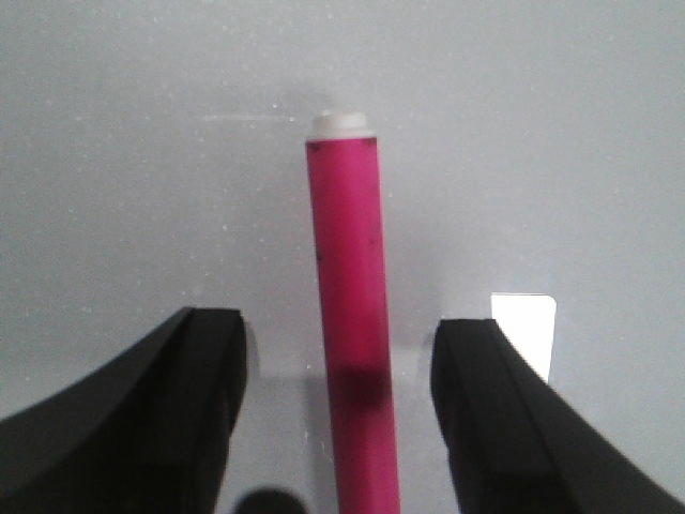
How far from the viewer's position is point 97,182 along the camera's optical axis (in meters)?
0.122

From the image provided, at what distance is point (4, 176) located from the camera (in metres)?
0.119

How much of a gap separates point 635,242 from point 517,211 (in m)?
0.033

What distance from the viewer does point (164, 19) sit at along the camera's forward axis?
118 mm

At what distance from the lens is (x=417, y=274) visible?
5.23 inches

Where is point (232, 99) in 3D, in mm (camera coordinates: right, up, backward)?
(-26, 31, -122)

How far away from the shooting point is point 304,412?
0.136 m

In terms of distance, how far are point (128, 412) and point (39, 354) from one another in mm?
64

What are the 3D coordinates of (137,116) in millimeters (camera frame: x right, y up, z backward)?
(-47, 27, -120)

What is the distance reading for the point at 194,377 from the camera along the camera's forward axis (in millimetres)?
91

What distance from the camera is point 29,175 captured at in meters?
0.120

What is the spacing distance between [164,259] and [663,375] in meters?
0.135

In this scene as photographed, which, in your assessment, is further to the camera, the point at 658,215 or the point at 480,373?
the point at 658,215

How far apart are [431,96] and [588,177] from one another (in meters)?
0.045

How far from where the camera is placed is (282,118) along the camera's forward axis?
4.86 inches

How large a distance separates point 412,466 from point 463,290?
50mm

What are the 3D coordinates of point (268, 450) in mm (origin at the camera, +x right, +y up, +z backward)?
(-19, -56, -136)

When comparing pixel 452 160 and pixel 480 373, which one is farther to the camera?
pixel 452 160

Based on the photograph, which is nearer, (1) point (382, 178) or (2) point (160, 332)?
(2) point (160, 332)

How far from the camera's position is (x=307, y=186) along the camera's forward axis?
126 millimetres
